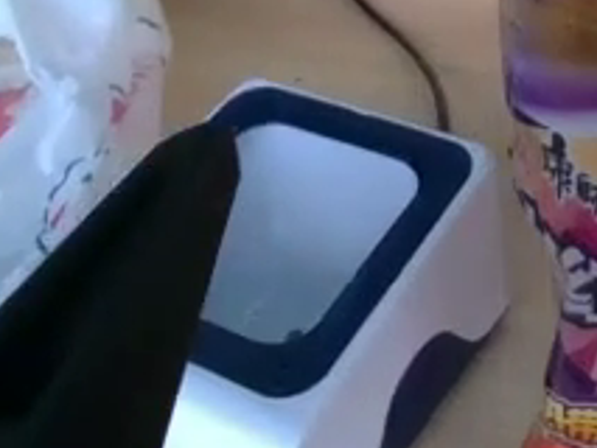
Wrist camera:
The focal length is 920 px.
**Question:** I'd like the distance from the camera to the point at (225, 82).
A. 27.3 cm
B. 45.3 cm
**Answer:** B.

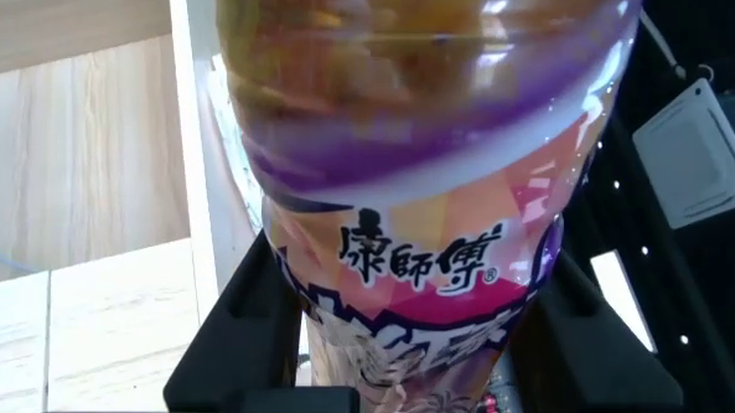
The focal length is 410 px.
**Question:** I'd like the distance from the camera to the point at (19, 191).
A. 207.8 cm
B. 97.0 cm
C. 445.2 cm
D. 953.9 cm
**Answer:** B.

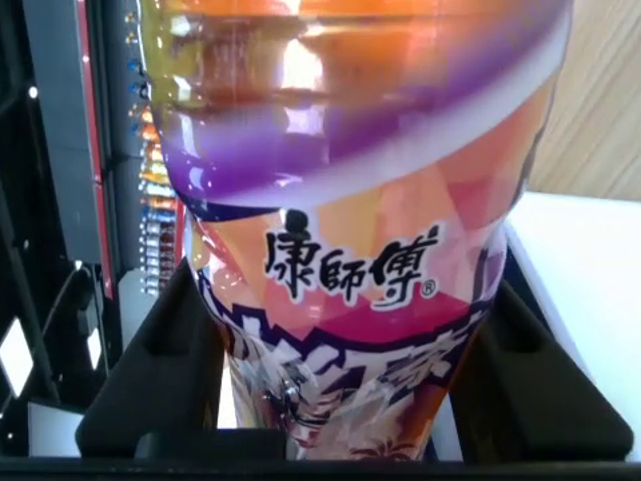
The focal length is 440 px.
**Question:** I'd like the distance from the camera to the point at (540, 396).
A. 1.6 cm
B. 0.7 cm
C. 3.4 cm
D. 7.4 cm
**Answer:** D.

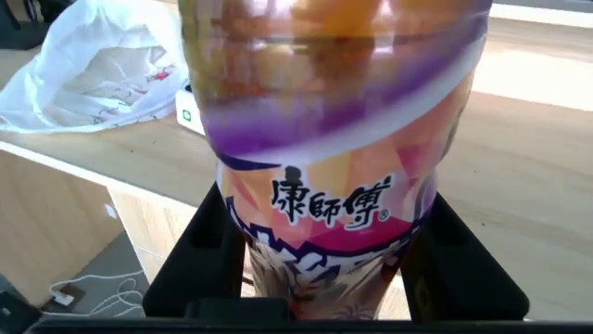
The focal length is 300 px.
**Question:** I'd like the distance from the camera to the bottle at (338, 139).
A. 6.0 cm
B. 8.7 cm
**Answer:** A.

